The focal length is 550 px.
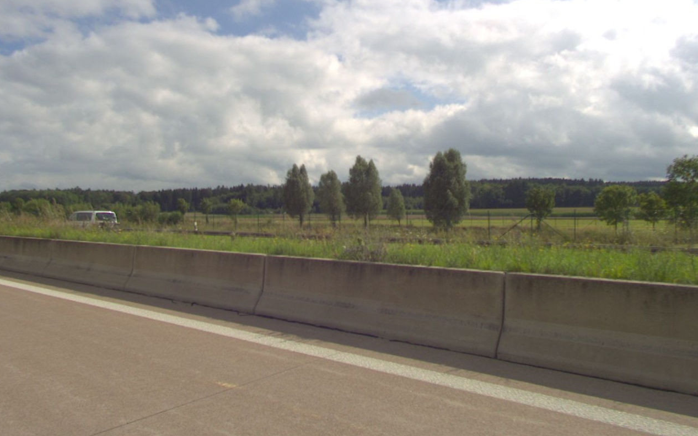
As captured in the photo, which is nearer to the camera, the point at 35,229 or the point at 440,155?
the point at 35,229

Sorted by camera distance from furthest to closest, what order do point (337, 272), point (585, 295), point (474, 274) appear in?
point (337, 272)
point (474, 274)
point (585, 295)

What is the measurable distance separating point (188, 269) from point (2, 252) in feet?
26.3

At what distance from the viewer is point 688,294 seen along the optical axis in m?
4.67

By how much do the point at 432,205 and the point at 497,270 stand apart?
240 feet

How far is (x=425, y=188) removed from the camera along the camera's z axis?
8064 centimetres

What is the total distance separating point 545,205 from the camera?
7035cm

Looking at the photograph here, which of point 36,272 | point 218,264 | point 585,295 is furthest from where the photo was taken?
point 36,272

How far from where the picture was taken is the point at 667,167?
157 feet

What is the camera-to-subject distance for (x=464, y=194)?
3097 inches

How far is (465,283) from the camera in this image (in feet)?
19.2

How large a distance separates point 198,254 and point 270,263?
1.59m

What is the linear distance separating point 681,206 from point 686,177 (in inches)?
108

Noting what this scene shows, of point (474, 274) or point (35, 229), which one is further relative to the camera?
point (35, 229)

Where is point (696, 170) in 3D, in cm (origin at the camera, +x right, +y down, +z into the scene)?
(2790, -374, 4606)

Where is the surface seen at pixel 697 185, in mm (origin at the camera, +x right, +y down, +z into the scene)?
(28488, -2641, 46943)

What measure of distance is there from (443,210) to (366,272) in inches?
2857

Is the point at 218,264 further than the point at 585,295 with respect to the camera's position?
Yes

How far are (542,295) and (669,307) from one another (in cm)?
103

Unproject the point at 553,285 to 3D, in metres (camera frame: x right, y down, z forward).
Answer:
(1.91, 0.61, 5.30)

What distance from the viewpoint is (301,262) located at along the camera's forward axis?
7292 millimetres

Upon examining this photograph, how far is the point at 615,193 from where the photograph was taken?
5934 cm

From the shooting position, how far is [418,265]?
20.6 feet
